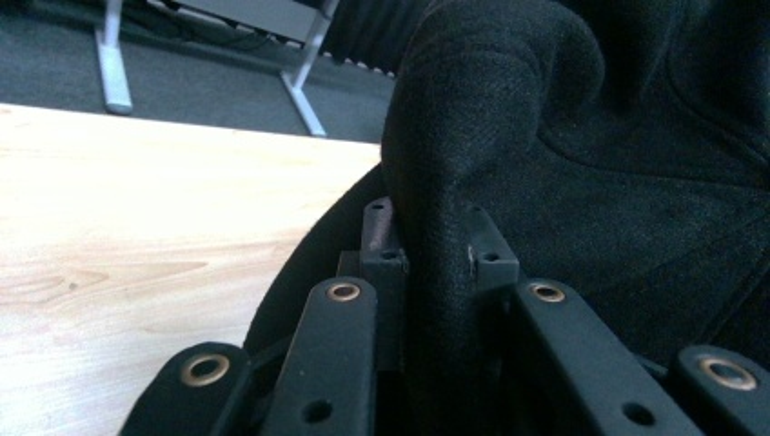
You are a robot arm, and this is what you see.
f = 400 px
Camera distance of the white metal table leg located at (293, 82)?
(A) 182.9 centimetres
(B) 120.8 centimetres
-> (A)
